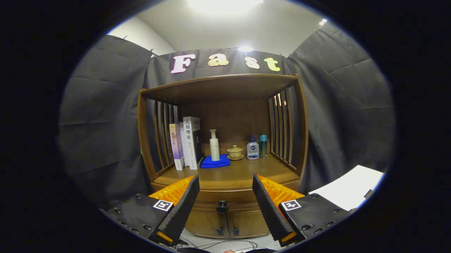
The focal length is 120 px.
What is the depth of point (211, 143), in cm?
56.8
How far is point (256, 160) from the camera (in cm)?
57.0
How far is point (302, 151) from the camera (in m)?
0.324
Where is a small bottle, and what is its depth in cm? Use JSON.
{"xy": [263, 138], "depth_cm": 56.9}
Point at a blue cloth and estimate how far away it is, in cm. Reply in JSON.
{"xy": [223, 162], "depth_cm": 52.2}
